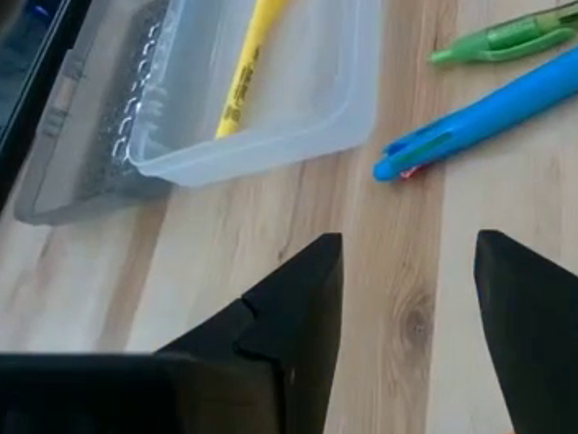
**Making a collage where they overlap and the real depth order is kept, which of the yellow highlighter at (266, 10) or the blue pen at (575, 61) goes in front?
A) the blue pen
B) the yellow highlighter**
A

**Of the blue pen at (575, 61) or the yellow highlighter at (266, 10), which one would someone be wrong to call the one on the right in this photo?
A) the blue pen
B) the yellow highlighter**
B

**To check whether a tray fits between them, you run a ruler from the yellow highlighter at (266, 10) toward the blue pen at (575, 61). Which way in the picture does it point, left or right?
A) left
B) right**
B

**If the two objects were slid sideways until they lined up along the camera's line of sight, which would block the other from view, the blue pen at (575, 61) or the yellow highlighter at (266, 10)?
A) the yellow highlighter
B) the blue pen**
B

